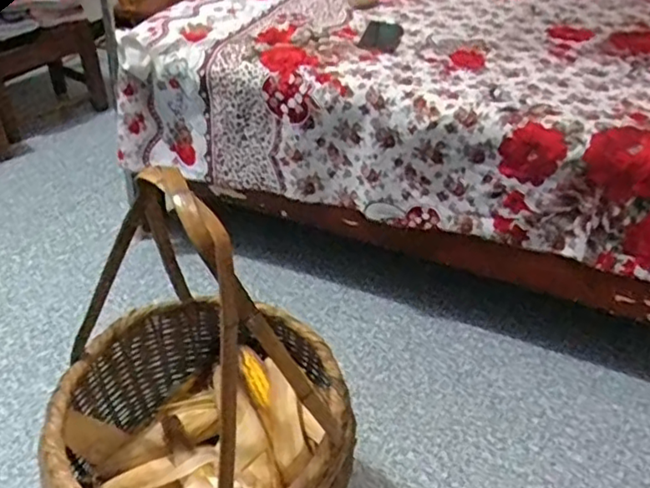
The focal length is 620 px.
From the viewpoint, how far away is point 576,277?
3.647 ft

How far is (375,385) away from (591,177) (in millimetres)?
532

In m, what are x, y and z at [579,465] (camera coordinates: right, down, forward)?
(0.429, 0.374, 1.042)

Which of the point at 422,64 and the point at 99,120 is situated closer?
the point at 422,64

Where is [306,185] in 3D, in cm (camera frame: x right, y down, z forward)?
(-3.7, -11.5, 123.0)

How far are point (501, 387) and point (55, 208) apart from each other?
1.15 meters

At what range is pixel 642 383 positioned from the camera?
1180 millimetres

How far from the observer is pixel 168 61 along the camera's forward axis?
120.7cm

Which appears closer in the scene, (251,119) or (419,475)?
(419,475)

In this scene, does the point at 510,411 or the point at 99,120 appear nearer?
the point at 510,411

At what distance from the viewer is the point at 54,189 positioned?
5.394 ft

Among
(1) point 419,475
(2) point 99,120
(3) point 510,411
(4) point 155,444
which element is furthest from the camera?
(2) point 99,120

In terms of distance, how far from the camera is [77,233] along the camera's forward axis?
58.45 inches

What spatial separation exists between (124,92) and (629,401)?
1144 mm

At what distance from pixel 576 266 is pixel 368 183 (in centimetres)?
40.2

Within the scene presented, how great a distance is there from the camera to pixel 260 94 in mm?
1162

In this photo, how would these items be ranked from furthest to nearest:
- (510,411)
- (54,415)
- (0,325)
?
(0,325) → (510,411) → (54,415)

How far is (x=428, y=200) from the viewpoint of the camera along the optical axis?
115.1 cm

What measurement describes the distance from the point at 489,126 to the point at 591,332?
0.46 meters

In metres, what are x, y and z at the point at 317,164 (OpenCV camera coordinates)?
(-0.015, -0.155, 1.201)

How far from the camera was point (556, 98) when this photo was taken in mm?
1083

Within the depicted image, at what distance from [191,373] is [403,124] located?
55.3 centimetres

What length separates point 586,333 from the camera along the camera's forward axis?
3.938 feet
